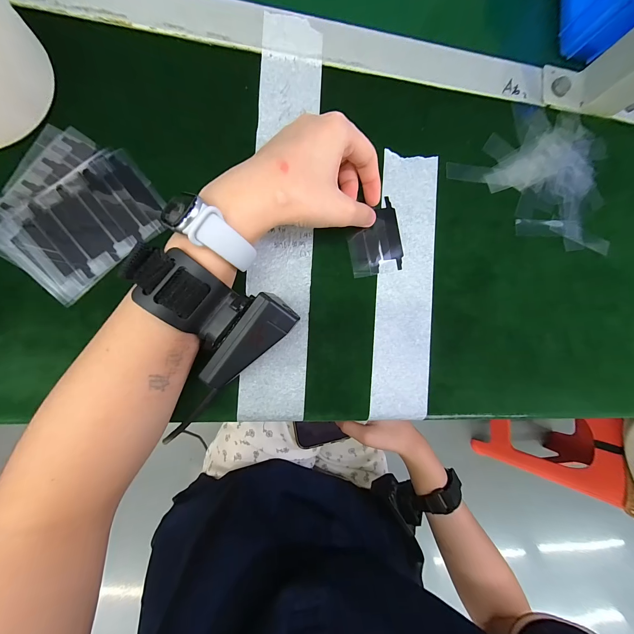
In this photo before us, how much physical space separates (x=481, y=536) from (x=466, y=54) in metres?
0.520

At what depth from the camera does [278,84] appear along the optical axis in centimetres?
22.9

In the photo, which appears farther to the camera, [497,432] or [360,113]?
[497,432]

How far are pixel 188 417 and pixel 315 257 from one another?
0.159 metres

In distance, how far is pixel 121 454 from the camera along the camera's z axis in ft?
0.521

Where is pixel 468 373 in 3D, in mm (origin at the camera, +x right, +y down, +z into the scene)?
(135, 50, 238)

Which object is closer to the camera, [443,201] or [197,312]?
[197,312]

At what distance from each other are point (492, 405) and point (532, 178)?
0.220 meters

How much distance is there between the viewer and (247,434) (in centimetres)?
36.4

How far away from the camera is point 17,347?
19.0cm

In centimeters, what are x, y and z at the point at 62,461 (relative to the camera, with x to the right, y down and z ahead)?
(-13.3, 7.6, 14.1)

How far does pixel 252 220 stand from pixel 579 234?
0.319 m

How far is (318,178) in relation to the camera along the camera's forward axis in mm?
168

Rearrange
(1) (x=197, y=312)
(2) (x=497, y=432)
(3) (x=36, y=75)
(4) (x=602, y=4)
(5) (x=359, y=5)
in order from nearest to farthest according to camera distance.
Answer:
1. (1) (x=197, y=312)
2. (3) (x=36, y=75)
3. (4) (x=602, y=4)
4. (5) (x=359, y=5)
5. (2) (x=497, y=432)

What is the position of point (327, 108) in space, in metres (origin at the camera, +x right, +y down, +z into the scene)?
(0.009, -0.182, 0.234)

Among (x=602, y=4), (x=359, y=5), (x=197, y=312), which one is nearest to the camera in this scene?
(x=197, y=312)

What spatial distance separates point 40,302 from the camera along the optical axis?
0.635ft

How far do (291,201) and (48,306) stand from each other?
19.2cm

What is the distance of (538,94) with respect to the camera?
0.264m

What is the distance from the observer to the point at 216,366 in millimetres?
174

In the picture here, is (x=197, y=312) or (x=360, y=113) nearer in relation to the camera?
(x=197, y=312)

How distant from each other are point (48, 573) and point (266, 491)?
24.1 centimetres

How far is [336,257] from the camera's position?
22.6 cm
